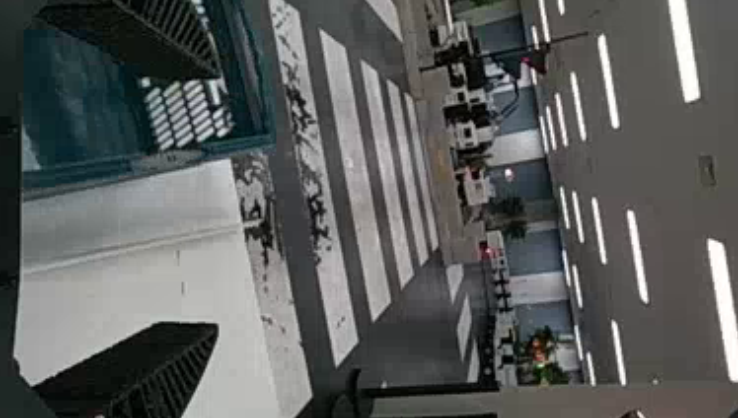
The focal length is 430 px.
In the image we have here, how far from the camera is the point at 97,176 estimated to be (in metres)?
0.25

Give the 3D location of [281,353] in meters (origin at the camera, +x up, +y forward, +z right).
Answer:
(-0.679, 2.022, -0.409)

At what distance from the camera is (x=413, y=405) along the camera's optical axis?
9.846 ft

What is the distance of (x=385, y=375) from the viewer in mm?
3341

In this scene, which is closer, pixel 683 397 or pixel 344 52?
pixel 683 397

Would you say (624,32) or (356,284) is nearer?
(356,284)

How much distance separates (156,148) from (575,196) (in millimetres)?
10542

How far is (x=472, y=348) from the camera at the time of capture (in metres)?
8.09

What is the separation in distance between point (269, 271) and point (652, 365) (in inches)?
237.51

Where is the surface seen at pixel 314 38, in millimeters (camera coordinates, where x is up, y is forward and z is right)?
(1225, 3044, -386)

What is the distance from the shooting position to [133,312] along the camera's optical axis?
0.44 m

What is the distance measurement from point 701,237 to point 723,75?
1.49 m

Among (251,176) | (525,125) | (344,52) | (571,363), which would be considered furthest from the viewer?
(525,125)

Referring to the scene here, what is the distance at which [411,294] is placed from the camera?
14.604 feet

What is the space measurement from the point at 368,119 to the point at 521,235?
10.74 meters

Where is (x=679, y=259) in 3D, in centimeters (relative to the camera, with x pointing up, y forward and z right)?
(-51.5, 427.0, 317.8)

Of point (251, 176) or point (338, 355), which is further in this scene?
point (338, 355)

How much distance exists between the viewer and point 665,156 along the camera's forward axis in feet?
13.69

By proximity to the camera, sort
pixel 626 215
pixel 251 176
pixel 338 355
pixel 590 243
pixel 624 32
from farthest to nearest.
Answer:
pixel 590 243 > pixel 626 215 > pixel 624 32 > pixel 338 355 > pixel 251 176

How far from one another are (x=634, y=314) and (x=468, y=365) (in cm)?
270.6

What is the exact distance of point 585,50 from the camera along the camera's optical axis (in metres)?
6.66

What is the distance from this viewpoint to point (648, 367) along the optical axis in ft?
19.69

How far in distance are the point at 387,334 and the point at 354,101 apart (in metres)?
1.98
